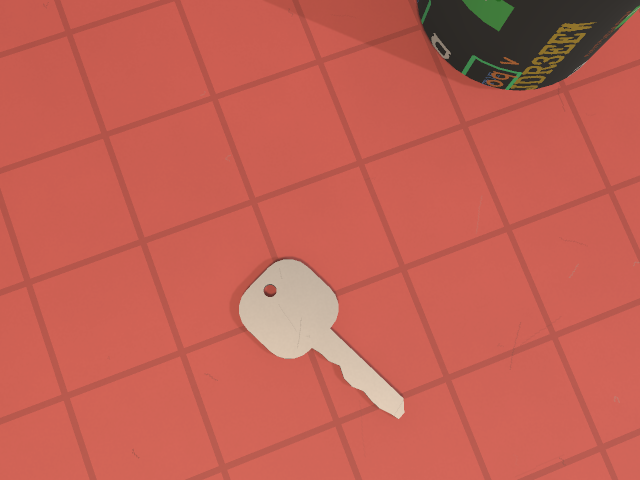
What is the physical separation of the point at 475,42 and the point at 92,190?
0.124m

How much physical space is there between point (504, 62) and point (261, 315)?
104 millimetres

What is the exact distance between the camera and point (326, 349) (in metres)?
0.236

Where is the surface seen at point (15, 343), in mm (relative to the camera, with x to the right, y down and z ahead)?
(-91, 31, 233)

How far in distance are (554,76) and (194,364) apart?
0.141 metres

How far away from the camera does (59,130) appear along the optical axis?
9.65 inches

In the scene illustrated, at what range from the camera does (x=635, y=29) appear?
262 mm

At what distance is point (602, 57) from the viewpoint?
0.852 feet

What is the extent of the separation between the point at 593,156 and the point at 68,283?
0.559 ft

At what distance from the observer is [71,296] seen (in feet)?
0.776

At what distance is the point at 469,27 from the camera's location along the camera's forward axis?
0.224m

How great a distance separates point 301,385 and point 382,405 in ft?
0.082

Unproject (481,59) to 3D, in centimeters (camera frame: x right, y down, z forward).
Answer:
(4.8, -5.4, 23.5)

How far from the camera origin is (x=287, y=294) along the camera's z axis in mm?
237

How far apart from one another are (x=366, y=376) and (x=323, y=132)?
0.255 feet

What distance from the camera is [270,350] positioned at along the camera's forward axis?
0.769ft

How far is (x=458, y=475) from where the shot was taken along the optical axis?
234mm

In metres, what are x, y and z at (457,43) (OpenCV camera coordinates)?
(0.041, -0.059, 0.236)
